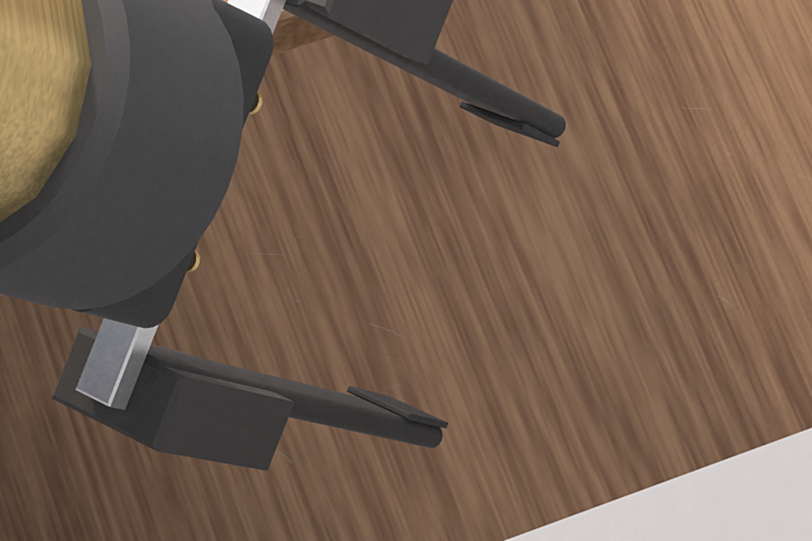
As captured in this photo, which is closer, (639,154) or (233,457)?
(233,457)

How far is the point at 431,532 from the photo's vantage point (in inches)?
54.66

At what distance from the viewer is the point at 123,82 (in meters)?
0.38

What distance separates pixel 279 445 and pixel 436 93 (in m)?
0.26

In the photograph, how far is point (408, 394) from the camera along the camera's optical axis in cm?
141.3

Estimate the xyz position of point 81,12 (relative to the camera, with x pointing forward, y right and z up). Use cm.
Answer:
(38.6, -5.6, 4.4)

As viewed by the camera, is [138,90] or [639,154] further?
[639,154]

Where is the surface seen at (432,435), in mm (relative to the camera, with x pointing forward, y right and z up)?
(553, 7, -41)

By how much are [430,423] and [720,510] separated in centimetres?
21.4

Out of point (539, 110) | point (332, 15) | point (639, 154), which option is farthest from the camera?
point (639, 154)

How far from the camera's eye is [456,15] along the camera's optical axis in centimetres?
149.0

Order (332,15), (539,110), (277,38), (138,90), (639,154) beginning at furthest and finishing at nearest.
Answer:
1. (639,154)
2. (277,38)
3. (539,110)
4. (332,15)
5. (138,90)

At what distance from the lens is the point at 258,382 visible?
489 millimetres

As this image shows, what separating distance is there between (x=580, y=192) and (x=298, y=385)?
37.58 inches

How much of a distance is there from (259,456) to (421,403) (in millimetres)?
930

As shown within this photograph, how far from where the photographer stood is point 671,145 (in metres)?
1.47

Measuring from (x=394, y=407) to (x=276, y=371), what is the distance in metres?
0.87

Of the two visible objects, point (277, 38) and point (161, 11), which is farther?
point (277, 38)

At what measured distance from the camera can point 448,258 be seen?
1.44 meters

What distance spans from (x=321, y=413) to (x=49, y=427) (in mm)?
907

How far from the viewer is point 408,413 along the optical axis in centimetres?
54.1

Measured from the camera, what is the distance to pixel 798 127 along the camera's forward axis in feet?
4.87

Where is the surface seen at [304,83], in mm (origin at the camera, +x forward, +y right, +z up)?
(1469, -67, 122)
